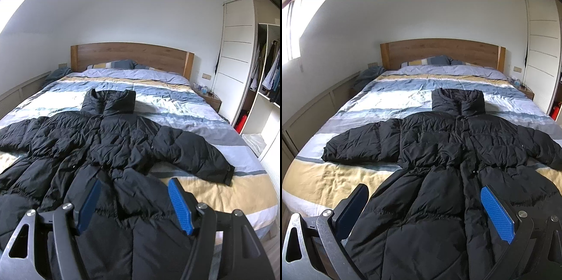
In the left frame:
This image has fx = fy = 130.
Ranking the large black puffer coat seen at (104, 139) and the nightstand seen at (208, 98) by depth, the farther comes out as the nightstand.
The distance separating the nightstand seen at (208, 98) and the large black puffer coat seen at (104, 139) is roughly 179 cm.
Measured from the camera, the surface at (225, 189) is 38 cm away.
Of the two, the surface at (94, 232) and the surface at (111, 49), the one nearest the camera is the surface at (94, 232).
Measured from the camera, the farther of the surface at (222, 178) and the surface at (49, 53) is the surface at (49, 53).
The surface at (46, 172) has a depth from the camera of 28 cm.
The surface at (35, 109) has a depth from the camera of 68 cm.
